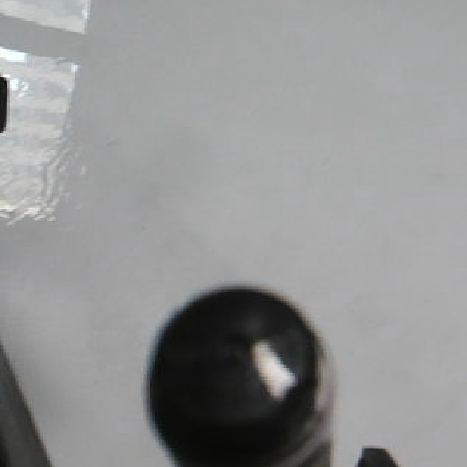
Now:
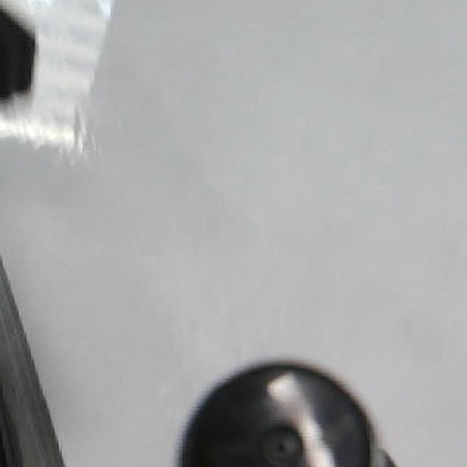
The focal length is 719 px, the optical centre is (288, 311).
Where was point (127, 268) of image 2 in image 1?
[93, 284]
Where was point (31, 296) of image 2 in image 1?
[8, 318]
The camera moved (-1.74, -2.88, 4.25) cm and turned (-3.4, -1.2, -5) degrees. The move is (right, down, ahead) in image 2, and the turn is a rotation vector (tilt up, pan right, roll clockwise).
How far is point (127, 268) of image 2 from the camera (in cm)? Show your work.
Match in image 1: (93, 284)
Lens distortion: small
Without the rotation = (93, 284) rotated by (3.4, 1.2, 5) degrees = (113, 225)
Parallax in y = 225 - 268 = -43 px
Pixels from centre = 225 - 311 = -86 px
Depth = (focal length * move down - pixels from centre * move ahead) / parallax = (719 * (-2.88) - (-86) * 4.25) / (-43) = (-2070.72 - (-365.5)) / (-43) = -1705.22 / (-43) = 39.7 cm
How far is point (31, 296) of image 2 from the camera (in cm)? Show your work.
Match in image 1: (8, 318)
Lens distortion: small
Without the rotation = (8, 318) rotated by (3.4, 1.2, 5) degrees = (27, 252)
Parallax in y = 252 - 296 = -44 px
Pixels from centre = 252 - 311 = -59 px
Depth = (focal length * move down - pixels from centre * move ahead) / parallax = (719 * (-2.88) - (-59) * 4.25) / (-44) = (-2070.72 - (-250.75)) / (-44) = -1819.97 / (-44) = 41.4 cm
